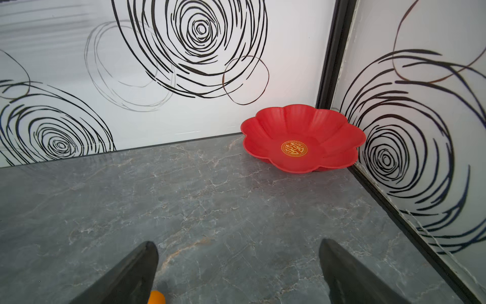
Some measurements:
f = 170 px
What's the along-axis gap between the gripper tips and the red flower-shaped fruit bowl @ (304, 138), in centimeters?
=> 33.9 cm
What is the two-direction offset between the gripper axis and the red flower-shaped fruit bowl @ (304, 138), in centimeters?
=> 17.6 cm right and 8.2 cm down
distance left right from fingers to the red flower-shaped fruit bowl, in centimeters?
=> 17.6 cm right
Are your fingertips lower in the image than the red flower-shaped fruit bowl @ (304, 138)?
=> yes
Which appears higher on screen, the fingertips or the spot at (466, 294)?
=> the fingertips
